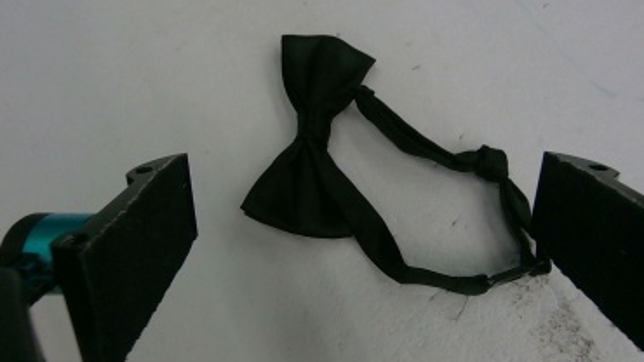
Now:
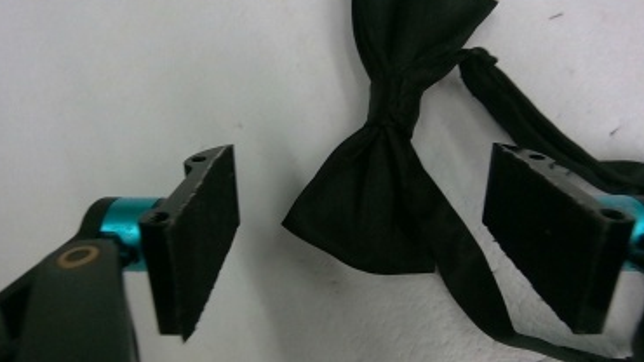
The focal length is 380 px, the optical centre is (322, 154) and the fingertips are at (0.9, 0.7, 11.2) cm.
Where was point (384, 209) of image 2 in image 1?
[311, 193]
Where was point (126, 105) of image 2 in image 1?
[119, 143]
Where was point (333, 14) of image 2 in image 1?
[269, 74]
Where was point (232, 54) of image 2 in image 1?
[199, 104]
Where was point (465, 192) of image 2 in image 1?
[369, 181]
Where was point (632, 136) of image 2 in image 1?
[473, 138]
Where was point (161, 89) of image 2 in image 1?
[146, 131]
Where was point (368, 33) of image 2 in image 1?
[293, 84]
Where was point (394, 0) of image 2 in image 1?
[308, 62]
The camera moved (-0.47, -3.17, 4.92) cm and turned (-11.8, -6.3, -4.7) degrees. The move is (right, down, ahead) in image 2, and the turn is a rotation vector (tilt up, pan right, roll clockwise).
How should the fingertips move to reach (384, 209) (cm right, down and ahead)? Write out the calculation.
Match in image 1: (311, 193)
Lens distortion: small
With the camera's turn undone = (311, 193) rotated by (11.8, 6.3, 4.7) degrees = (353, 115)
Shift in y = 115 - 209 = -94 px
Pixels from centre = 115 - 154 = -39 px
Depth = (focal length * move down - pixels from centre * move ahead) / shift = (380 * (-3.17) - (-39) * 4.92) / (-94) = (-1204.6 - (-191.88)) / (-94) = -1012.72 / (-94) = 10.8 cm
Right of the camera = (x - centre x) * depth / focal length = (384 - 322) * 10.8 / 380 = 1.8 cm
Down from the camera = (y - centre y) * depth / focal length = (209 - 154) * 10.8 / 380 = 1.6 cm
From the fingertips = (right, down, depth) - fingertips = (1.8, 1.6, 10.8) - (0.9, 0.7, 11.2) = (0.9, 0.9, -0.4) cm
Would closing now pinch that exact spot? yes
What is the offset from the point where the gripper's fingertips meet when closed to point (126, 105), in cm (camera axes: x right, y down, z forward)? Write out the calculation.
Match in image 1: (119, 143)
Lens distortion: small
With the camera's turn undone = (119, 143) rotated by (11.8, 6.3, 4.7) degrees = (169, 51)
Shift in y = 51 - 105 = -54 px
Pixels from centre = 51 - 154 = -103 px
Depth = (focal length * move down - pixels from centre * move ahead) / shift = (380 * (-3.17) - (-103) * 4.92) / (-54) = (-1204.6 - (-506.76)) / (-54) = -697.84 / (-54) = 12.9 cm
Right of the camera = (x - centre x) * depth / focal length = (126 - 322) * 12.9 / 380 = -6.7 cm
Down from the camera = (y - centre y) * depth / focal length = (105 - 154) * 12.9 / 380 = -1.7 cm
From the fingertips = (right, down, depth) - fingertips = (-6.7, -1.7, 12.9) - (0.9, 0.7, 11.2) = (-7.6, -2.4, 1.7) cm
Would closing now pinch that exact spot? no
